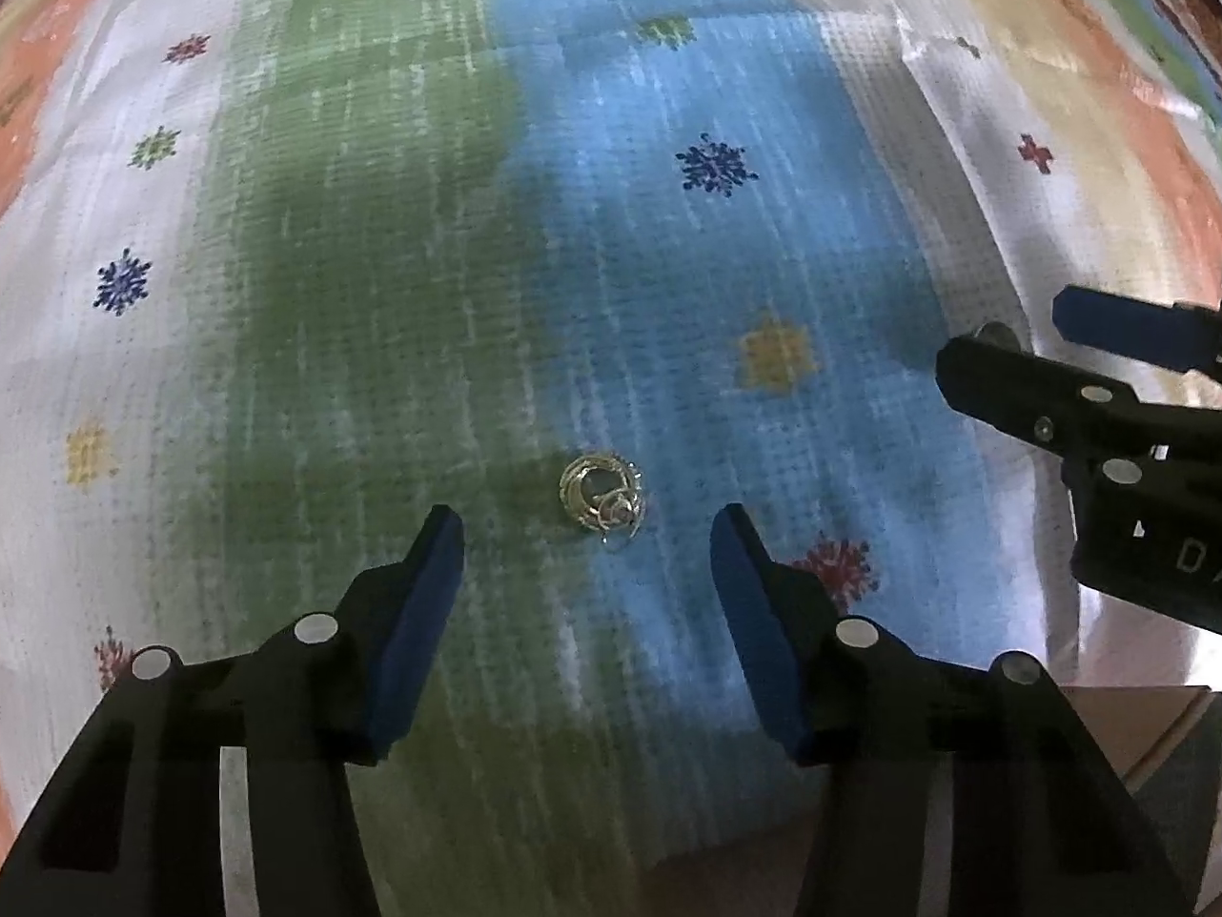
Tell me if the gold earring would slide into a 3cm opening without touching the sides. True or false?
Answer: true
